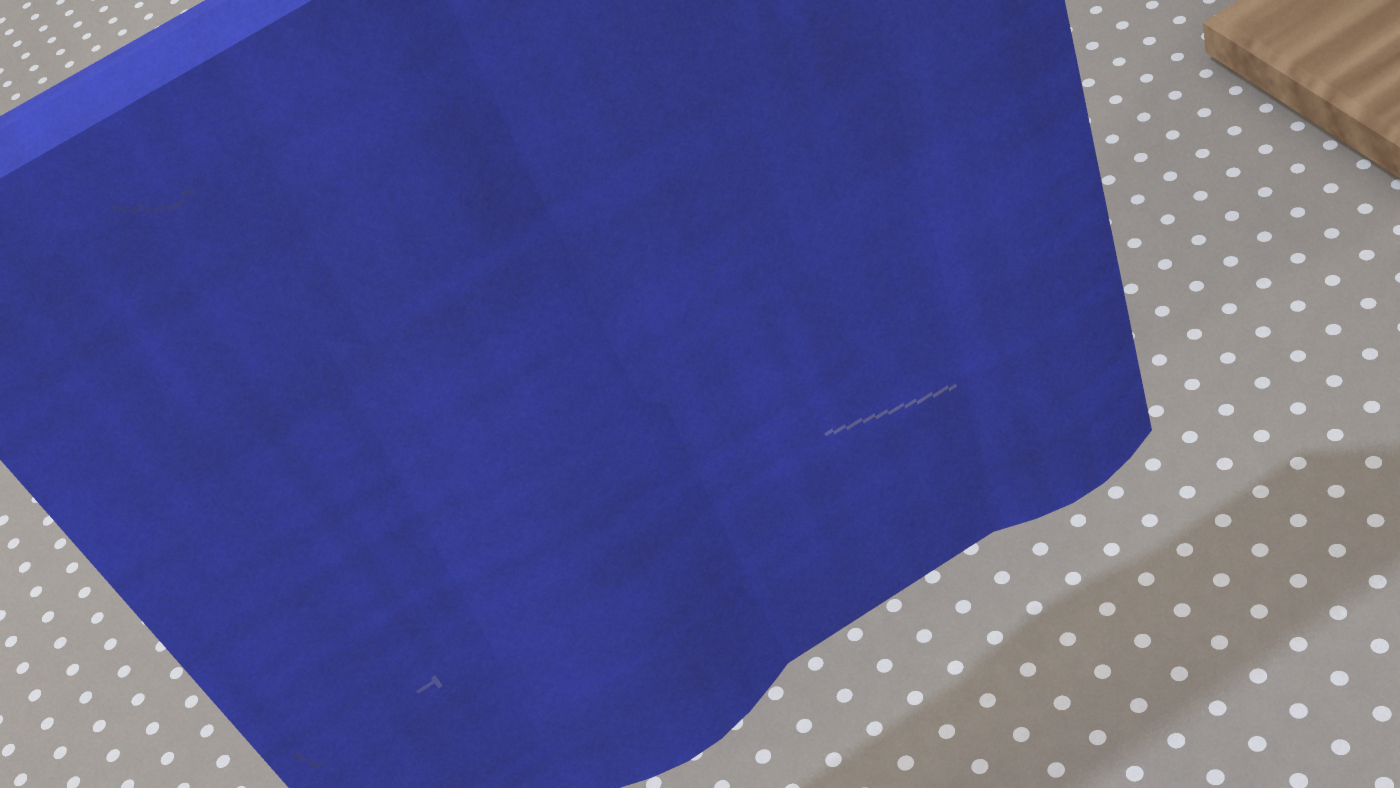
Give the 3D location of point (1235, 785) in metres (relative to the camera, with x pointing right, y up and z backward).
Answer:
(0.082, -0.060, -0.279)

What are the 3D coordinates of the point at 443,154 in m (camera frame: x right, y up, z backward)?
(-0.028, 0.026, -0.199)

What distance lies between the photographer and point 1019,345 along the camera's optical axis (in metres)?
0.26

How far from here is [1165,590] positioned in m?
0.30

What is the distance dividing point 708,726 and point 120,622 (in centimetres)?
15.4

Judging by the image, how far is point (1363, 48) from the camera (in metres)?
0.36

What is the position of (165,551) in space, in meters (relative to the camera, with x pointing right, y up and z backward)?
(-0.062, -0.018, -0.211)

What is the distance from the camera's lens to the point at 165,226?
0.618ft

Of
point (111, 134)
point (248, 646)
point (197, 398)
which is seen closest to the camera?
point (111, 134)

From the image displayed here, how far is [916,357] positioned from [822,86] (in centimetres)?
4.8

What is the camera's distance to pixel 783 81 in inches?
8.50

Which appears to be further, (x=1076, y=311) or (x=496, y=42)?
(x=1076, y=311)

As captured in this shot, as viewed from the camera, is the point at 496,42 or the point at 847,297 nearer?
the point at 496,42

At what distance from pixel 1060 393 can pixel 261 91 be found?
0.428 ft

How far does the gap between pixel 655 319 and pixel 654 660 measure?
0.181 feet

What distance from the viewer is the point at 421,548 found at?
229mm

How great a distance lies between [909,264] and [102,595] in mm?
209

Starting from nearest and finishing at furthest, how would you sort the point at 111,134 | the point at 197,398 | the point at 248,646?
1. the point at 111,134
2. the point at 197,398
3. the point at 248,646

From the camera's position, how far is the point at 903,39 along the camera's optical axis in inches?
8.67

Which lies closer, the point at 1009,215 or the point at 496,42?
the point at 496,42

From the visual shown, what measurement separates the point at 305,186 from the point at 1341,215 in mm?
226

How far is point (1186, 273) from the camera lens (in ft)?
1.15

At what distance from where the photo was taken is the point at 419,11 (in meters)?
0.19
